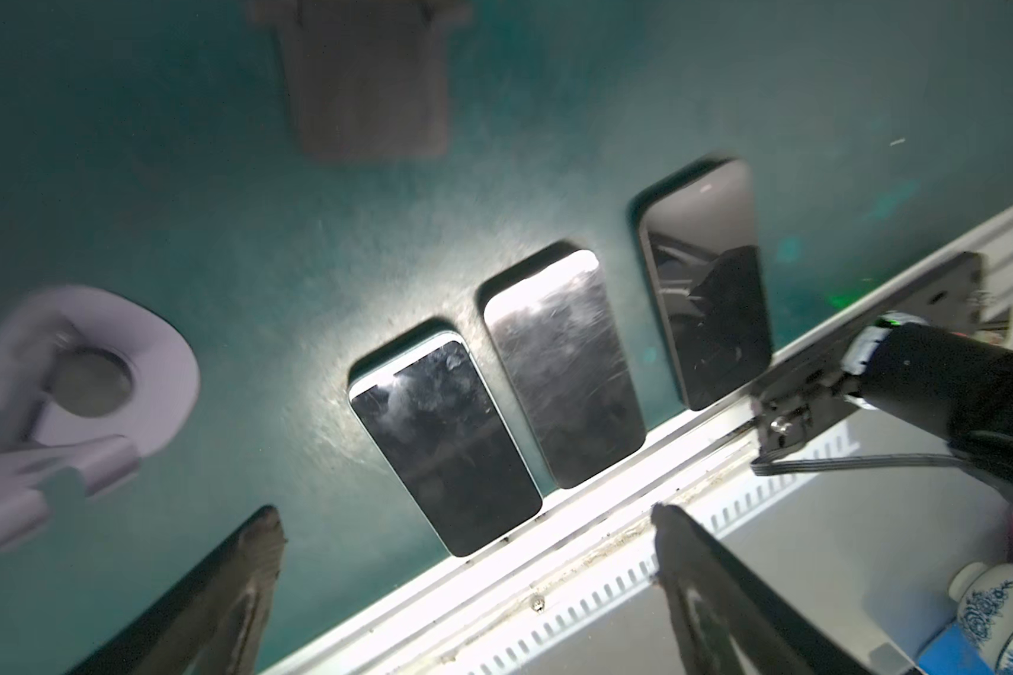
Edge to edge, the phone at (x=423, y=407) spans 0.07 m.
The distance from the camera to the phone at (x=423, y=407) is 0.23 m.
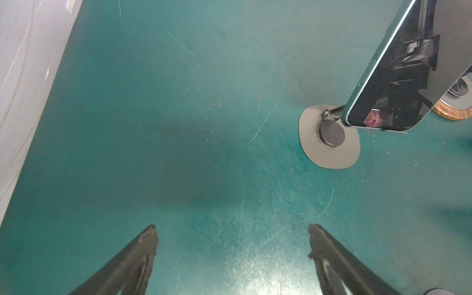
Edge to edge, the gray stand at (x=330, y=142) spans 0.08 m.
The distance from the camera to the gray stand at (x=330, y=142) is 0.21 m.
